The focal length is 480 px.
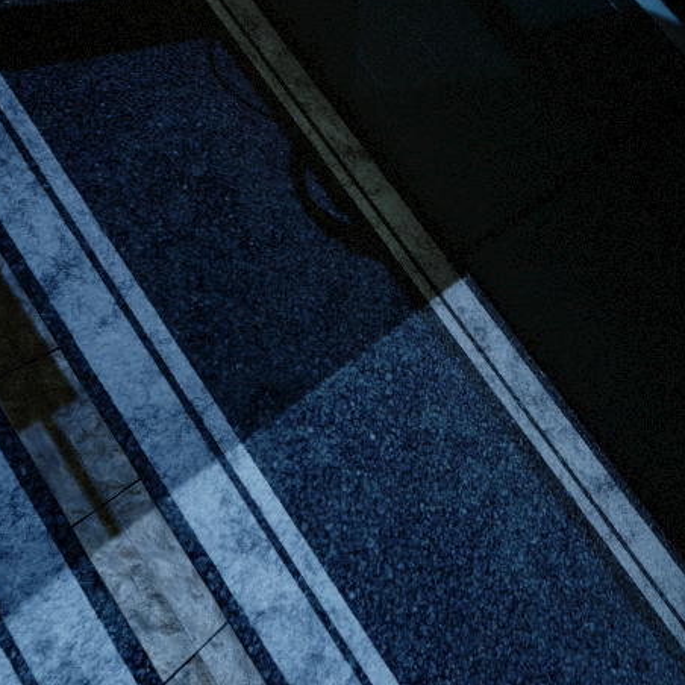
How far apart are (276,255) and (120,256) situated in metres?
1.57

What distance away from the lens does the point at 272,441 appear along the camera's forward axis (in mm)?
4421

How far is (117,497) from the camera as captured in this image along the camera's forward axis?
145 inches

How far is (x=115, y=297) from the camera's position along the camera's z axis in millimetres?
4139

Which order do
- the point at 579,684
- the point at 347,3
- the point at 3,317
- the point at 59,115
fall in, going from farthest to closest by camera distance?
the point at 347,3
the point at 579,684
the point at 59,115
the point at 3,317

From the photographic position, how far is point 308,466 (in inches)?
178

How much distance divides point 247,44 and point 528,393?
5.62 meters

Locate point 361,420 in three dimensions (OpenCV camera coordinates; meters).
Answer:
(0.17, 0.75, 4.92)

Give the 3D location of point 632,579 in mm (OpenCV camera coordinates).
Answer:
(3135, 2547, 5891)

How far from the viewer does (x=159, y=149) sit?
4.80m

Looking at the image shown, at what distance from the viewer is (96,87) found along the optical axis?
4.68 m

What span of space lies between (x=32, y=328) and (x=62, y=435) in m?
0.91

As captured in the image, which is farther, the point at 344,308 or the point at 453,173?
the point at 453,173

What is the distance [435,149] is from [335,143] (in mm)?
1257

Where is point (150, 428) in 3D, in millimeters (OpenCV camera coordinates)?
(-1599, 696, 3978)

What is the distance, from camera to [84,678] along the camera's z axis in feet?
10.9

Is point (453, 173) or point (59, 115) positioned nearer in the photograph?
point (59, 115)

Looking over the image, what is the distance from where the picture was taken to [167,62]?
5.20 metres

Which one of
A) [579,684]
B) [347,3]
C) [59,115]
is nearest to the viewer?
[59,115]

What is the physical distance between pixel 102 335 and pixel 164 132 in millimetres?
2384

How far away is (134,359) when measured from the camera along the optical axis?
160 inches

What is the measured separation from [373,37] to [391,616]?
19.8 ft

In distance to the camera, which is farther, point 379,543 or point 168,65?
point 168,65
